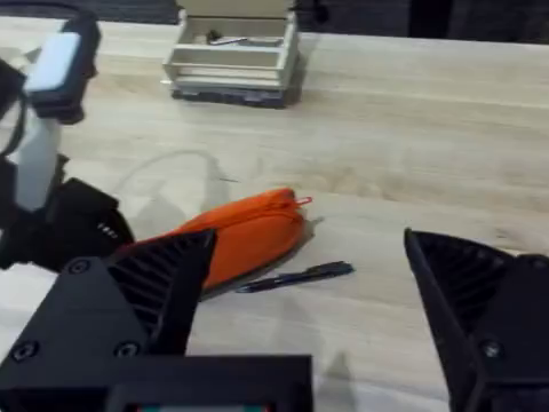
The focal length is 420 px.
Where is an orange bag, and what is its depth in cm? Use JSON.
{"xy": [257, 223], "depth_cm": 46.3}
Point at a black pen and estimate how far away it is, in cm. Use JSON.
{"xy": [333, 269], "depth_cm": 50.4}
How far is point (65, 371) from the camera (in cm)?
10.4
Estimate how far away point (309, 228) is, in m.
0.544
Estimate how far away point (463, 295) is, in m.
0.134
